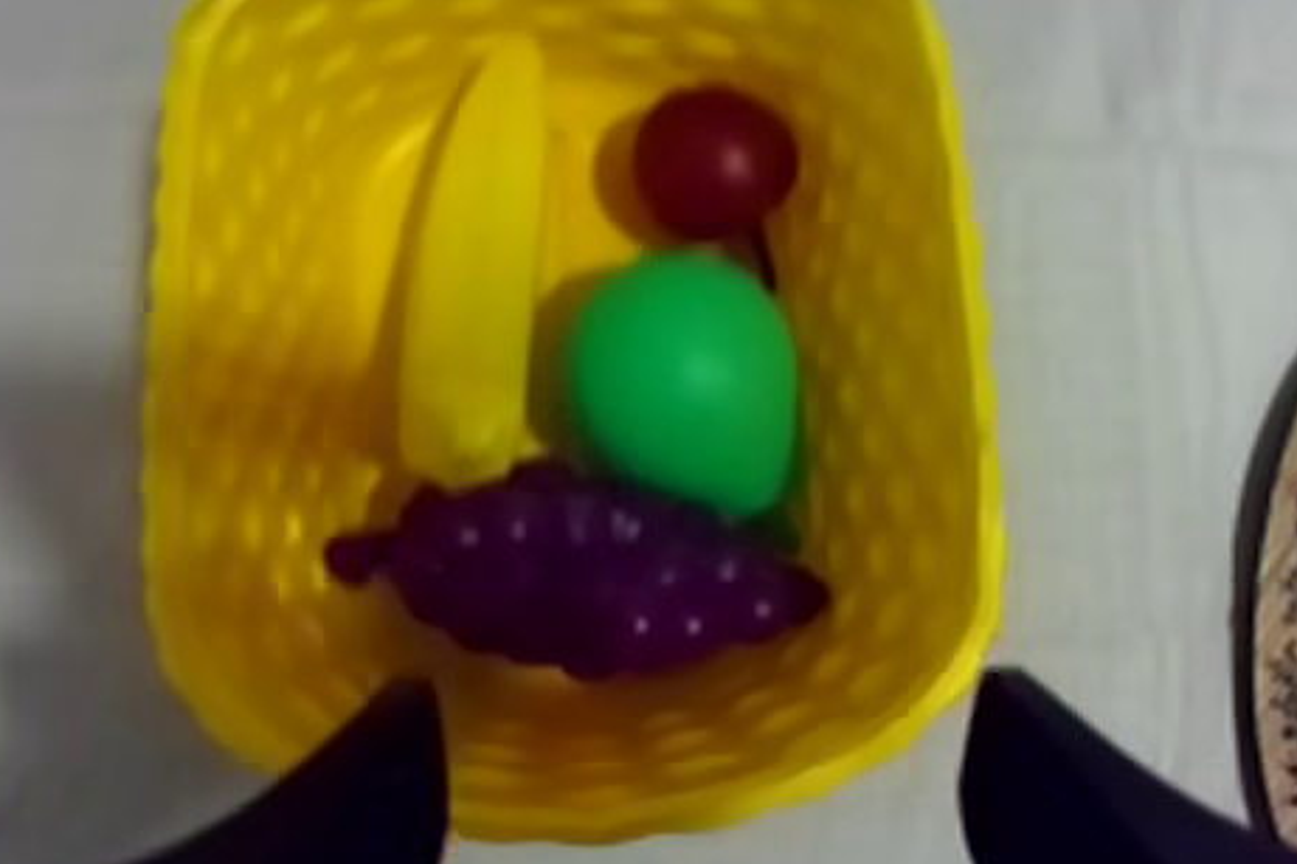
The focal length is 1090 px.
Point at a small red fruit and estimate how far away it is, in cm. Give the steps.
Location: (713, 159)
Endpoints: (634, 164), (794, 164)
Size in the image = 794 - 634 = 160 px
True size: about 4.7 cm
Distance from the camera = focal length * true size / size in the image = 1090 * 4.7 / 160 = 32.0 cm
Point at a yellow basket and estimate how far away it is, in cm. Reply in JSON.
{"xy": [257, 204], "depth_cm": 26.5}
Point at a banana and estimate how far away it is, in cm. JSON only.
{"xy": [476, 260], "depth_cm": 30.4}
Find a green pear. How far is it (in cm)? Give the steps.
Location: (685, 375)
Endpoints: (676, 251), (676, 496)
Size in the image = 496 - 251 = 245 px
True size: about 6.5 cm
Distance from the camera = focal length * true size / size in the image = 1090 * 6.5 / 245 = 28.9 cm
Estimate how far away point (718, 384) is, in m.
0.28
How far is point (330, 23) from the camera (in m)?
0.27
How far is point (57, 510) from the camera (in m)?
0.32
